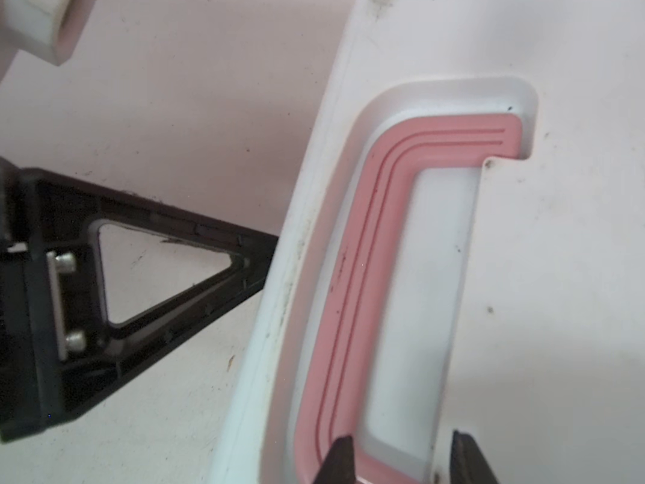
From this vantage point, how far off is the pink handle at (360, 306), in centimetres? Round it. Estimated at 14 centimetres.
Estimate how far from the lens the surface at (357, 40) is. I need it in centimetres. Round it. It's about 16 centimetres away.
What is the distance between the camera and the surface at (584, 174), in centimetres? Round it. Roughly 11 centimetres.
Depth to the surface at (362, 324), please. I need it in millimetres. Roughly 136 millimetres from the viewpoint.
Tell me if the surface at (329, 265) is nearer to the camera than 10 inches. yes
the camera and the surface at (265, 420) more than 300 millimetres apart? no
